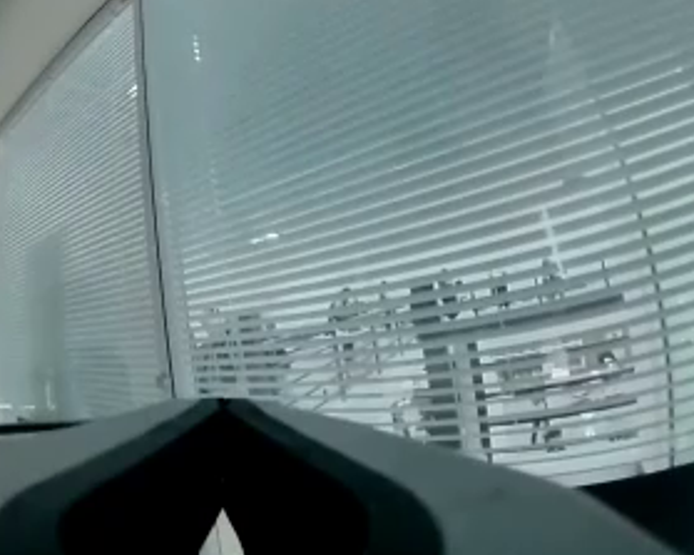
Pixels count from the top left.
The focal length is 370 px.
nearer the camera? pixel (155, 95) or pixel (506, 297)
pixel (506, 297)
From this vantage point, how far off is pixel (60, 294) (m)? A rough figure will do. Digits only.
0.84
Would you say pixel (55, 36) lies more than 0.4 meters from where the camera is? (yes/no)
yes
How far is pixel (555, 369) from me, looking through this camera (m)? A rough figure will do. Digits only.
0.48
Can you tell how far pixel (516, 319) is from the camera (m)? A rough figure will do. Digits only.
0.50
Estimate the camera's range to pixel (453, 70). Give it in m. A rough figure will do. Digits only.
0.52
